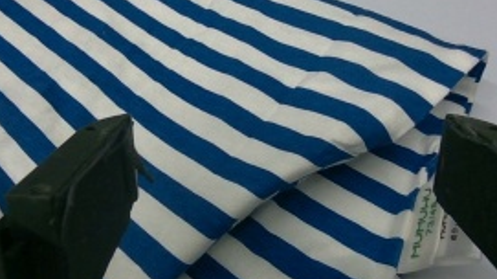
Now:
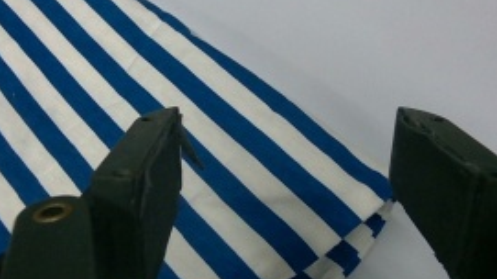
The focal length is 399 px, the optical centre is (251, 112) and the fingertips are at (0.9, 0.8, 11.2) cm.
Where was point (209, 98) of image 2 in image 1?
[294, 14]
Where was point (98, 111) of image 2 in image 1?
[185, 39]
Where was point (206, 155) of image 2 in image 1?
[301, 53]
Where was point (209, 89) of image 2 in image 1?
[292, 8]
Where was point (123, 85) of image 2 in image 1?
[206, 18]
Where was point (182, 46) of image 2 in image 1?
out of view
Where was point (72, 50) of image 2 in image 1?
[151, 0]
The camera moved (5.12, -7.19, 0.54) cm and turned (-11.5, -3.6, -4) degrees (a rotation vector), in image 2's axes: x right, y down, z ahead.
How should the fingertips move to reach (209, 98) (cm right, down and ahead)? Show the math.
Same point in image 1: (294, 14)
Lens distortion: small
Without the rotation = (294, 14) rotated by (11.5, 3.6, 4) degrees = (334, -73)
Parallax in y = -73 - 98 = -171 px
Pixels from centre = -73 - 112 = -185 px
Depth = (focal length * move down - pixels from centre * move ahead) / parallax = (399 * (-7.19) - (-185) * 0.54) / (-171) = (-2868.81 - (-99.9)) / (-171) = -2768.91 / (-171) = 16.2 cm
Right of the camera = (x - centre x) * depth / focal length = (209 - 251) * 16.2 / 399 = -1.7 cm
Down from the camera = (y - centre y) * depth / focal length = (98 - 112) * 16.2 / 399 = -0.6 cm
From the fingertips = (right, down, depth) - fingertips = (-1.7, -0.6, 16.2) - (0.9, 0.8, 11.2) = (-2.6, -1.4, 5.0) cm
Would the fingertips close on that exact spot? no
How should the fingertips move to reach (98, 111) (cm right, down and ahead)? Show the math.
Same point in image 1: (185, 39)
Lens distortion: small
Without the rotation = (185, 39) rotated by (11.5, 3.6, 4) degrees = (216, -51)
Parallax in y = -51 - 111 = -162 px
Pixels from centre = -51 - 112 = -163 px
Depth = (focal length * move down - pixels from centre * move ahead) / parallax = (399 * (-7.19) - (-163) * 0.54) / (-162) = (-2868.81 - (-88.02)) / (-162) = -2780.79 / (-162) = 17.2 cm
Right of the camera = (x - centre x) * depth / focal length = (98 - 251) * 17.2 / 399 = -6.6 cm
Down from the camera = (y - centre y) * depth / focal length = (111 - 112) * 17.2 / 399 = 0.0 cm
From the fingertips = (right, down, depth) - fingertips = (-6.6, 0.0, 17.2) - (0.9, 0.8, 11.2) = (-7.5, -0.8, 6.0) cm
Would the fingertips close on that exact spot? no
